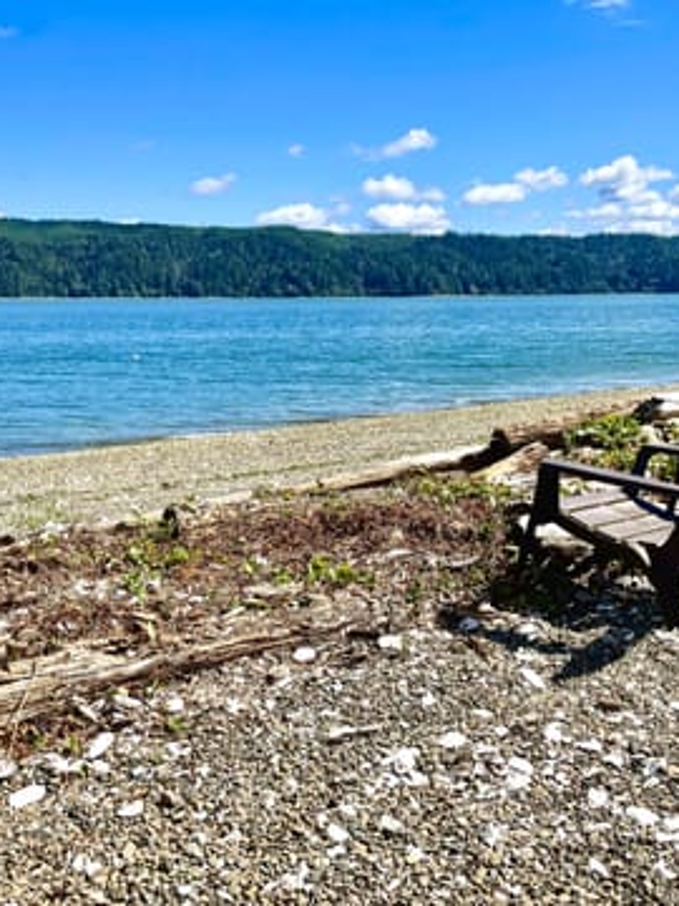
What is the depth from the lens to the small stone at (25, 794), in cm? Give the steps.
Edge pixels: (7, 802), (46, 790)
Actual span parallel to the image plane ~ 16.6 cm
Span in pixels = sqrt((46 - 7)**2 + (802 - 790)**2) = 41 px
Focal length ~ 1010 px
Depth = focal length * actual span / span in pixels = 1010 * 16.6 / 41 = 408.9 cm
